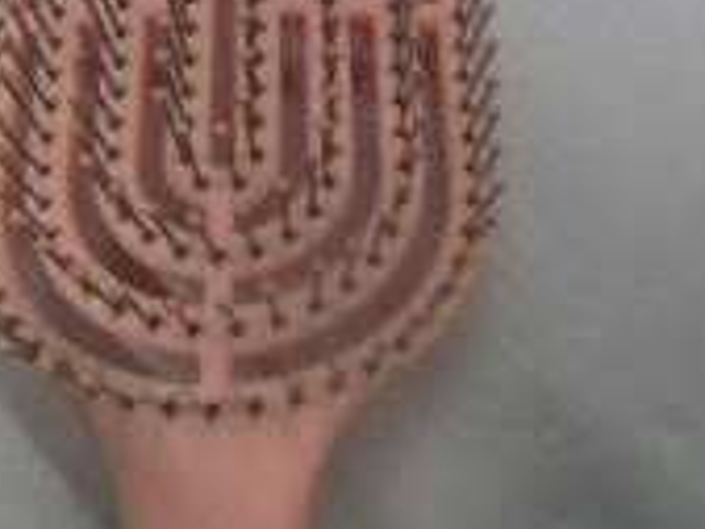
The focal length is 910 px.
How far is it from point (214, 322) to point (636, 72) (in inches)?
3.03

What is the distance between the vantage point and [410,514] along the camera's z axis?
0.399 feet

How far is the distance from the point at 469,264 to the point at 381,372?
2.1cm

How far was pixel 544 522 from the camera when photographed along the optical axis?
12.2 cm

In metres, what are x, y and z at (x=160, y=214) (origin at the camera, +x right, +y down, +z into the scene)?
(-0.025, -0.006, 0.115)

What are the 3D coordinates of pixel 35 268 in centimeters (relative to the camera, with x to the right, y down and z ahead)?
(-4.2, 0.1, 11.7)

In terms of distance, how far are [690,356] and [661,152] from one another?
0.031m

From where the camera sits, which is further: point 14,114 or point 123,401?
point 14,114

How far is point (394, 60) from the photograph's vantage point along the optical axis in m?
0.127

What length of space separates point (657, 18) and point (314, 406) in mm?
85

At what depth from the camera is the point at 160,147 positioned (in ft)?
0.397

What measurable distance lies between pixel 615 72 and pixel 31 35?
0.285 ft

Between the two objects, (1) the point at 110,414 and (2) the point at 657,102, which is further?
(2) the point at 657,102

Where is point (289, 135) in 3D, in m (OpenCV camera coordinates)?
(-0.009, -0.017, 0.122)

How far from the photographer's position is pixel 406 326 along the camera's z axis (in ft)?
0.365

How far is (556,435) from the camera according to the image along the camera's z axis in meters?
0.125

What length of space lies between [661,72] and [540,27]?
2.0 centimetres

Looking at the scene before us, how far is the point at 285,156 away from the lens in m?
0.120

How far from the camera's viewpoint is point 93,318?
110 millimetres

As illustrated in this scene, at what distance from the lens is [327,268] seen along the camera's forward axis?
114 mm

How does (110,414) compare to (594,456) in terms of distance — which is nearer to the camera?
(110,414)
